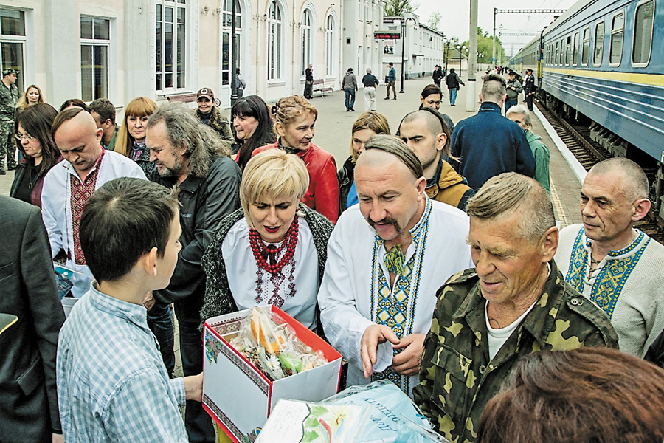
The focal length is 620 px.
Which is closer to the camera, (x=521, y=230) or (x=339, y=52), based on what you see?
(x=521, y=230)

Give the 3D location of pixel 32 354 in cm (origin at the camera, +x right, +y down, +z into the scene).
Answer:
(-123, 55, 254)

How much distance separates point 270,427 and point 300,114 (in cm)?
314

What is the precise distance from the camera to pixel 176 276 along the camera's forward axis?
3.57 m

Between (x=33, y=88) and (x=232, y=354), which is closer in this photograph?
(x=232, y=354)

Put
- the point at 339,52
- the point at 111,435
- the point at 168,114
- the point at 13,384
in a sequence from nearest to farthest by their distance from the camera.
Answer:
1. the point at 111,435
2. the point at 13,384
3. the point at 168,114
4. the point at 339,52

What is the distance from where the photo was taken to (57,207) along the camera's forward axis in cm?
406

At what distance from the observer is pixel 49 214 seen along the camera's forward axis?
4.10m

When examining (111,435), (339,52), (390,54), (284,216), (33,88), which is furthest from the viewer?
(390,54)

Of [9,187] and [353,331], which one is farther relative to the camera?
[9,187]

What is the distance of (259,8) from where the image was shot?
26328 mm

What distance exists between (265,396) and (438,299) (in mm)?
749

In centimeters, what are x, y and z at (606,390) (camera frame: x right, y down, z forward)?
(51, 31, 114)

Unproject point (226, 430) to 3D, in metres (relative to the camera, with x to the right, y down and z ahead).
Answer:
(-0.41, 0.80, 2.36)

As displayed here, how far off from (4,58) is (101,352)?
13.4 meters

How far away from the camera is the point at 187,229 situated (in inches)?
148

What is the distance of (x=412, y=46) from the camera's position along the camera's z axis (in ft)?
228

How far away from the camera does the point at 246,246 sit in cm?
302

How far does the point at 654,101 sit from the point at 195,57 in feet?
55.1

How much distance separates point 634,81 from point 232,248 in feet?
28.5

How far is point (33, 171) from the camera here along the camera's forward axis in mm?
4629

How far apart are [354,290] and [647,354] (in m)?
1.20

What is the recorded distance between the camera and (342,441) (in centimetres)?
176
